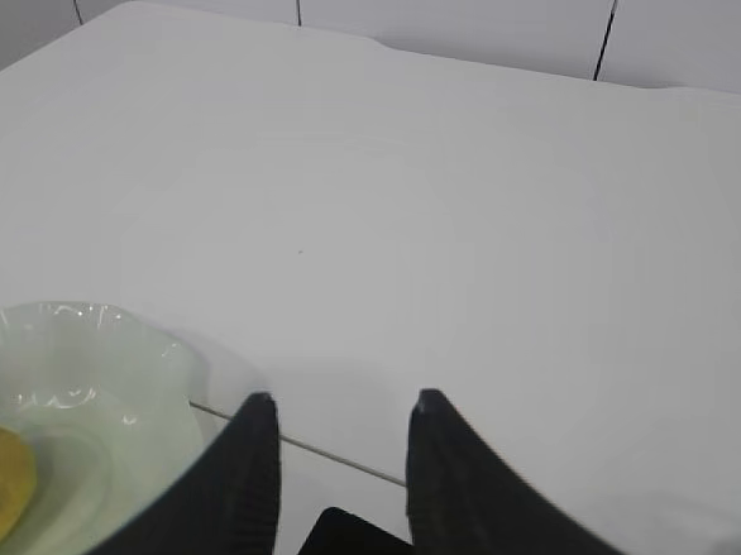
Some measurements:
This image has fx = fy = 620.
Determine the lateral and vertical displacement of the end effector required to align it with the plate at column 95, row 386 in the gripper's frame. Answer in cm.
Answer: In the gripper frame, pointing the fingers straight at the plate at column 95, row 386 calls for a shift of 16.0 cm to the left and 16.6 cm down.
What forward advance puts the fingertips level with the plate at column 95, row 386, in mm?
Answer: The plate at column 95, row 386 is 257 mm ahead.
